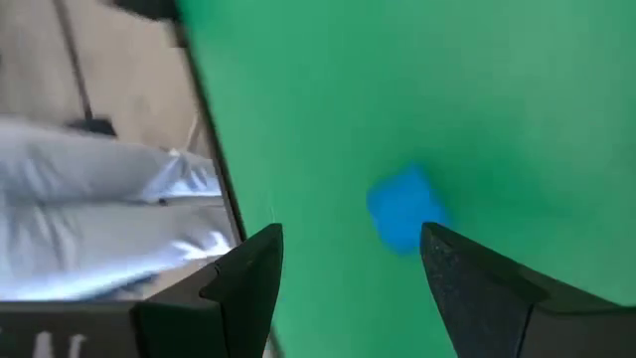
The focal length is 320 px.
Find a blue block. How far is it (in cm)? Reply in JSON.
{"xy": [402, 204], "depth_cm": 17.0}
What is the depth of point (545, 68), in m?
0.147
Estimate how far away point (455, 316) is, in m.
0.083
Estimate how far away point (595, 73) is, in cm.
13.9
